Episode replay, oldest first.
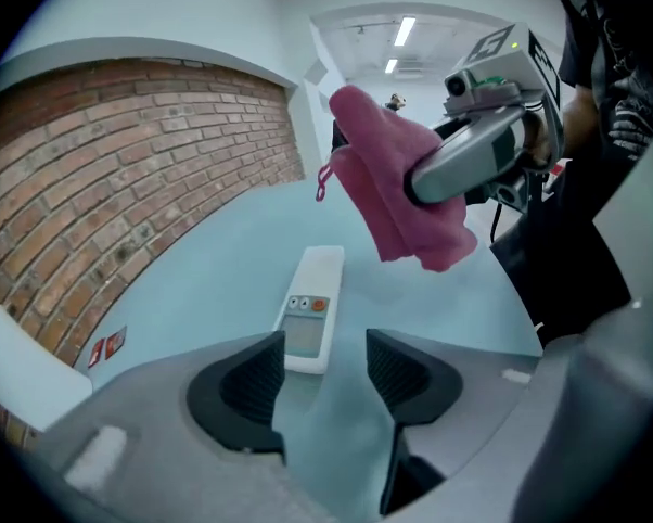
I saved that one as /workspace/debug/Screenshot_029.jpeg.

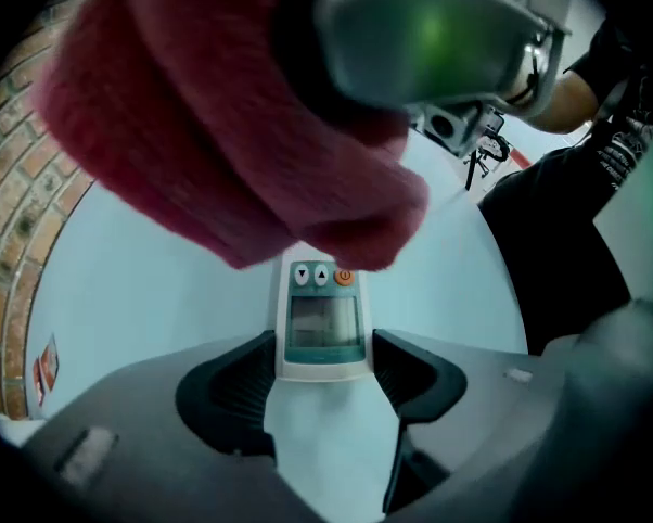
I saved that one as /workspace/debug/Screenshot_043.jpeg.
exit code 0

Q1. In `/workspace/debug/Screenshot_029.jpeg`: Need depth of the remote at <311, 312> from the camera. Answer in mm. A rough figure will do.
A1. 154 millimeters

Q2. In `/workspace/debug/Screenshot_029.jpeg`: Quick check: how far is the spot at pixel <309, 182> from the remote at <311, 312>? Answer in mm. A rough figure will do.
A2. 558 millimeters

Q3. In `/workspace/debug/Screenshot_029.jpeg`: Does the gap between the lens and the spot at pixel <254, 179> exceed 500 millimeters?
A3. yes

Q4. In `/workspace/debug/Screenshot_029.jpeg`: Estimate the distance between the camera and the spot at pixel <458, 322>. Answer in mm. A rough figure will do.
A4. 131 millimeters

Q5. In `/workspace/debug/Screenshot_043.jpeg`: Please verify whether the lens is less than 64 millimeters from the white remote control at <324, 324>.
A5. no

